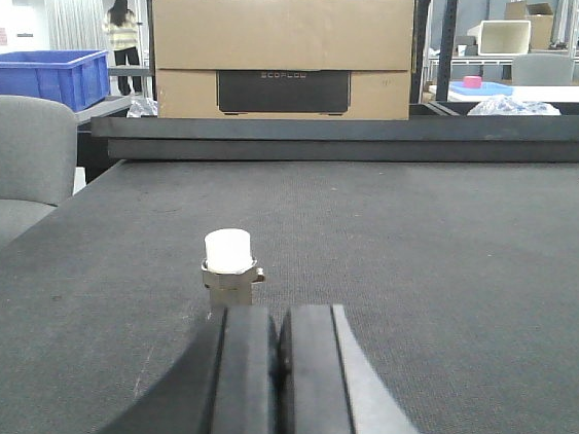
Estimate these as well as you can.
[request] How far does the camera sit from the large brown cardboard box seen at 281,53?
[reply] Its depth is about 85.8 centimeters.
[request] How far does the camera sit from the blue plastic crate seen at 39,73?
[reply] Its depth is about 132.5 centimeters.
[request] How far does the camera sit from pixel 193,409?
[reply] Its depth is about 7.5 centimeters.
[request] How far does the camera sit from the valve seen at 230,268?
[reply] Its depth is about 40.0 centimeters.
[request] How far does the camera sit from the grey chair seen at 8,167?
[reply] Its depth is about 109.5 centimeters.
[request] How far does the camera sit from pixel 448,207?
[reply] Its depth is about 68.8 centimeters.
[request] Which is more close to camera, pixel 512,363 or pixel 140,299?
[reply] Pixel 512,363, by the look of it.
